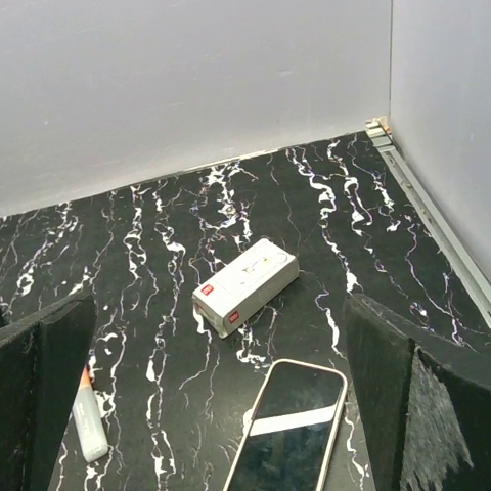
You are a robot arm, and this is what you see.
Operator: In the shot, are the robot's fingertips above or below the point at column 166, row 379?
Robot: above
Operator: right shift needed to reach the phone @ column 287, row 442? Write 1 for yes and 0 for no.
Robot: 1
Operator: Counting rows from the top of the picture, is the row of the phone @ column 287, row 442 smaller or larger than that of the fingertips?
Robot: larger
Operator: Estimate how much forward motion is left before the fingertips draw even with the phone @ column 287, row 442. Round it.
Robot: 3cm
